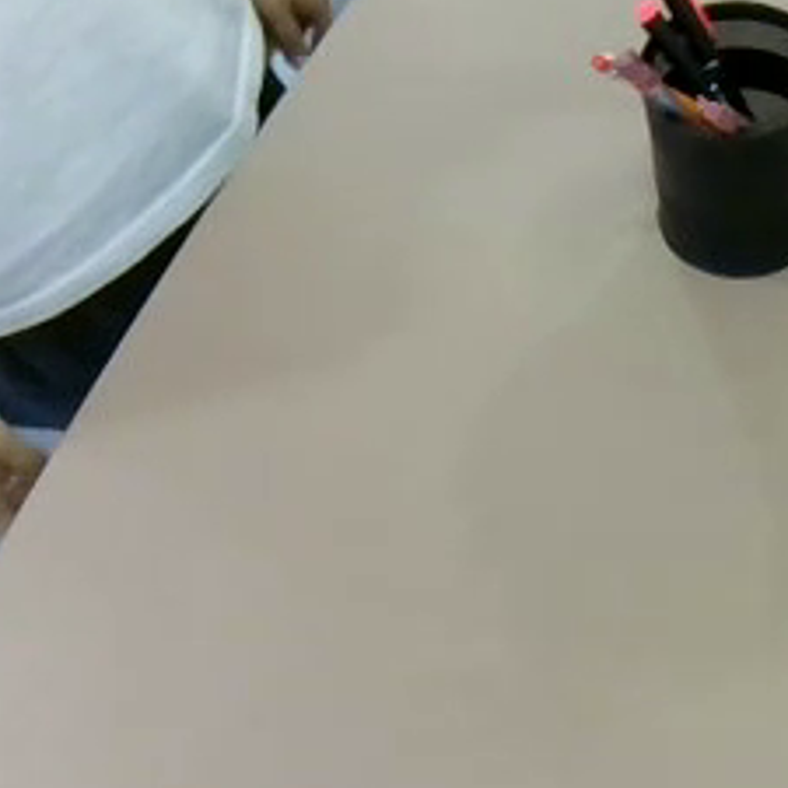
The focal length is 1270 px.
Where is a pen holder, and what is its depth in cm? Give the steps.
Pixel: (740, 194)
Opposite edges: (732, 275), (739, 2)
Size in pixels = √((739 − 732)² + (275 − 2)²) = 273 px
Actual size ≈ 12.7 cm
Depth = focal length × actual size ÷ size in pixels = 1270 × 12.7 ÷ 273 = 59.1 cm
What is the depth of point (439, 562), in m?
0.549
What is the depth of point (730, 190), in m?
0.542
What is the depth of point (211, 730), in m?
0.530
